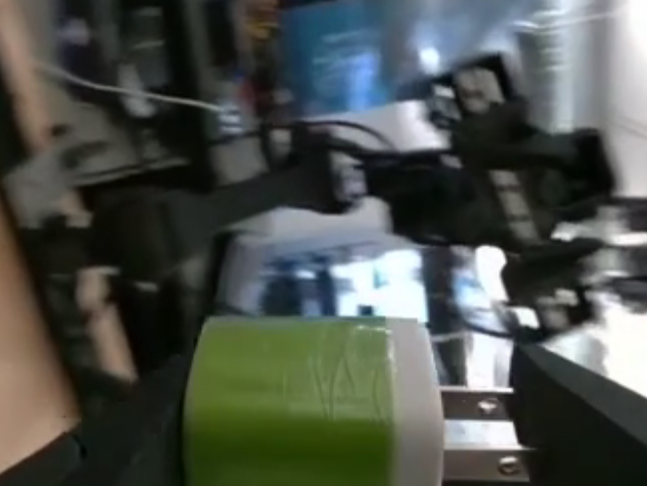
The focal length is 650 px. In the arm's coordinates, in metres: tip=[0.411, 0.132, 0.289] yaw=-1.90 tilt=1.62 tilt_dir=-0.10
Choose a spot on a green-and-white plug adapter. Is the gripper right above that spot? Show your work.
Green-and-white plug adapter: at (310, 431)
Where the gripper would land: left of the image
Offset right in the image ≈ -0.002 m
Offset up in the image ≈ -0.027 m
Image right, in the arm's axes = (cos(yaw), sin(yaw)) = (cos(-1.90), sin(-1.90)) = (-0.323, -0.946)
Image up, in the arm's axes = (-sin(yaw), cos(yaw)) = (0.946, -0.323)
Move = offset right · image right + offset up · image up = -0.002 · (-0.323, -0.946) + (-0.027) · (0.946, -0.323) = (-0.025, 0.011) m
Target = tip + move = (0.411, 0.132) + (-0.025, 0.011) = (0.386, 0.143) m
Distance to move = √((-0.025)² + 0.011²) = 0.027 m
Lined up (within 0.02 m)? 0.027 ≥ 0.02, so no
